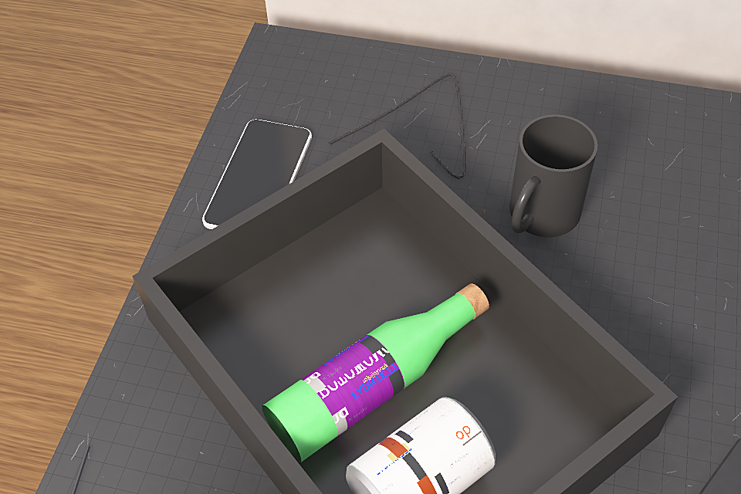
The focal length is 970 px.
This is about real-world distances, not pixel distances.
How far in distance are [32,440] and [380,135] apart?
1.00 meters

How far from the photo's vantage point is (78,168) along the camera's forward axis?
2.05 m

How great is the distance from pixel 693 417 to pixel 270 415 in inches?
15.19

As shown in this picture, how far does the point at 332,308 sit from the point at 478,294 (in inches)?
5.88

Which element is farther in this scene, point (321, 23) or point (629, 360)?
point (321, 23)

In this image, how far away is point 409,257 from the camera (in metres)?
1.00

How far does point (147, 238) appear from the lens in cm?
193.3

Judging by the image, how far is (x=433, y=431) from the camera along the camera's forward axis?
79.9cm

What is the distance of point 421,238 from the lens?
3.321 ft

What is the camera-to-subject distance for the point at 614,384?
2.838ft

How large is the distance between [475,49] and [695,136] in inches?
12.59

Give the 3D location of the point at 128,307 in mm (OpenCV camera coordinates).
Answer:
(-243, 61, 971)

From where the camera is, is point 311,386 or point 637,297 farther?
point 637,297

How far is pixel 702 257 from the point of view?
3.259 ft

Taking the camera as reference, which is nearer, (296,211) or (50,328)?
(296,211)

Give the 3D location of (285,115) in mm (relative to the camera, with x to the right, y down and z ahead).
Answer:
(-99, -154, 1127)

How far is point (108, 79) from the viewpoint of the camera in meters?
2.21
